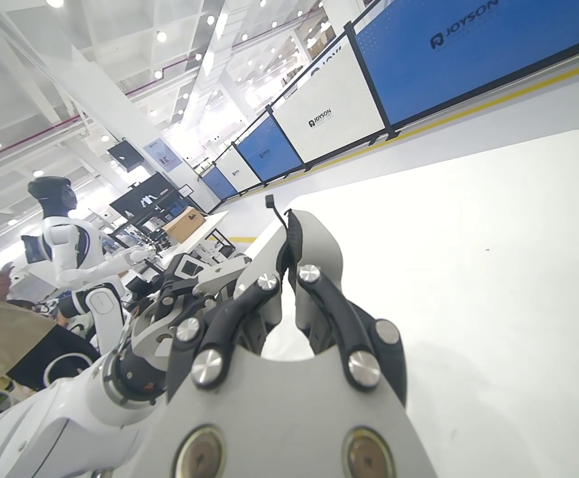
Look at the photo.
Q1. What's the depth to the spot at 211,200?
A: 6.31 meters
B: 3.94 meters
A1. B

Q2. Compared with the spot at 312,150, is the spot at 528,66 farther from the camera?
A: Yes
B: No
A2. B

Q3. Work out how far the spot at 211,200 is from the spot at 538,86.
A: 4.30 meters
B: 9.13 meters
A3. A

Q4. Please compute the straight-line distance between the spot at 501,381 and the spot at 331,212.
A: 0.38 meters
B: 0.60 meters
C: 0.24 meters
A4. A

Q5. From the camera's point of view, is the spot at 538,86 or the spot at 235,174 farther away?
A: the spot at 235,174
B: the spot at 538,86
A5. A

